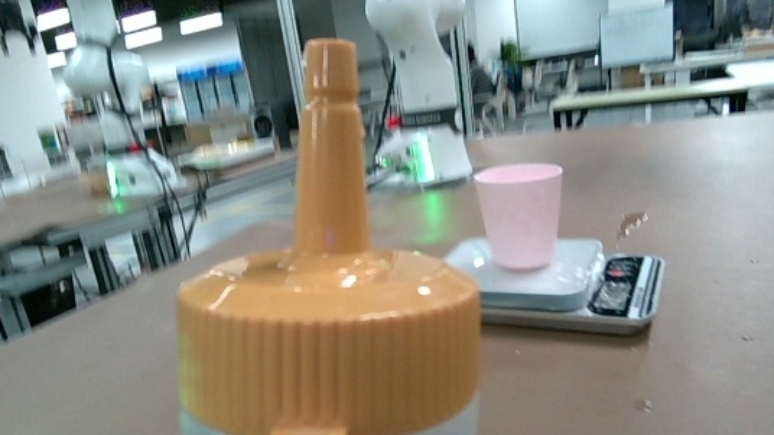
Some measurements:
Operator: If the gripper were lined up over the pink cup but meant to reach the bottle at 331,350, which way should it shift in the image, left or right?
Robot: left
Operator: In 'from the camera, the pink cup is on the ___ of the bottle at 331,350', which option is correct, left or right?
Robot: right
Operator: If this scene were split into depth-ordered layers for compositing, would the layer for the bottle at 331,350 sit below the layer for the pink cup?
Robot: no
